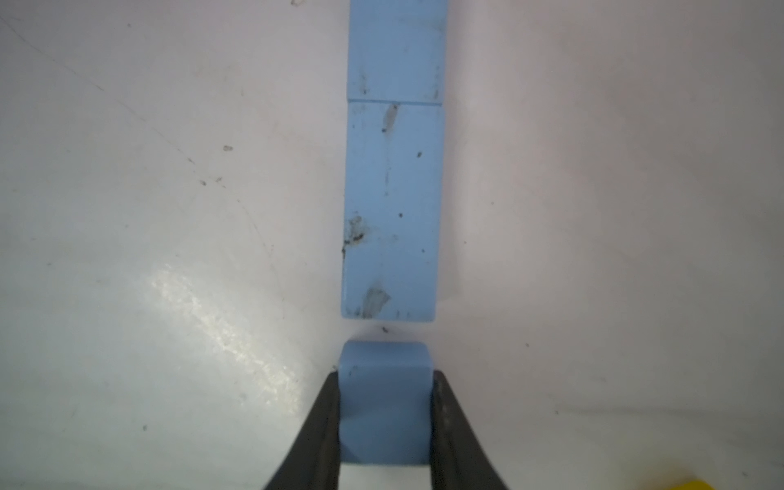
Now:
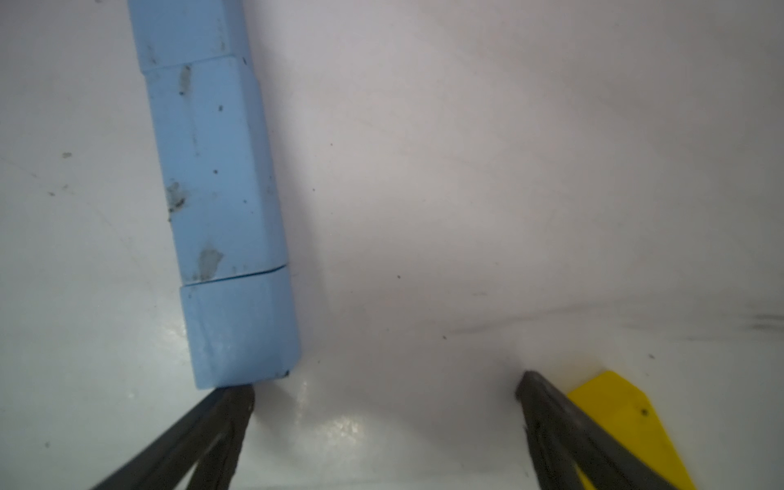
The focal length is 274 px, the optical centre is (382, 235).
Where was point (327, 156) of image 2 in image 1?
[490, 216]
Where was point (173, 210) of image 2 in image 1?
[349, 242]
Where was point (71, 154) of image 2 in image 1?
[236, 151]
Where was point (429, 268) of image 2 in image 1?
[558, 344]
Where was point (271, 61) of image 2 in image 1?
[458, 111]
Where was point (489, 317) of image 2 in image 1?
[602, 403]
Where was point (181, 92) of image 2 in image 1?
[384, 128]
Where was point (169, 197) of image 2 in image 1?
[348, 229]
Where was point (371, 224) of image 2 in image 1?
[515, 290]
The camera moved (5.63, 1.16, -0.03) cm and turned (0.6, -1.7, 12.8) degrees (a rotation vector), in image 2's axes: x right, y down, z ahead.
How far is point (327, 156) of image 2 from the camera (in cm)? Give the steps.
In image 1: (490, 216)
Lens distortion: small
With the camera's turn undone = (490, 216) rotated by (-0.6, 1.7, -12.8) degrees = (493, 194)
Shift in x = 493 - 327 = 166 px
Pixels from centre = 493 - 382 = 111 px
Depth = (focal length * move right - pixels from centre * move ahead) / shift = (274 * 5.63 - 111 * (-0.03)) / 166 = (1542.62 - (-3.33)) / 166 = 1545.95 / 166 = 9.3 cm
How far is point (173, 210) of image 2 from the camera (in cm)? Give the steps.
In image 1: (349, 242)
Lens distortion: small
With the camera's turn undone = (349, 242) rotated by (-0.6, 1.7, -12.8) degrees = (360, 251)
Shift in x = 360 - 173 = 187 px
Pixels from centre = 360 - 382 = -22 px
Depth = (focal length * move right - pixels from centre * move ahead) / shift = (274 * 5.63 - (-22) * (-0.03)) / 187 = (1542.62 - 0.66) / 187 = 1541.96 / 187 = 8.2 cm
